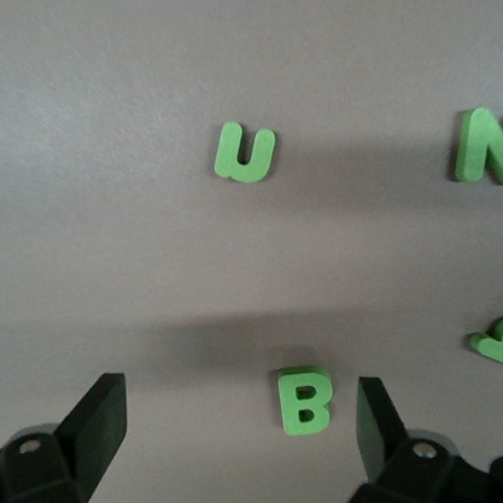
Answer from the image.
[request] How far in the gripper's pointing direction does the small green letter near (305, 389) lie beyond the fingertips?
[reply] 5.8 cm
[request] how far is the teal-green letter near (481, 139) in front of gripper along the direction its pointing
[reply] 4.4 cm
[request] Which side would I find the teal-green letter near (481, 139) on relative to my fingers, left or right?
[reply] right
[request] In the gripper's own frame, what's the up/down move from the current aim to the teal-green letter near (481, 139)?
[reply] up by 9.7 cm
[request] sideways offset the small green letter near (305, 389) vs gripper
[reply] right by 2.7 cm
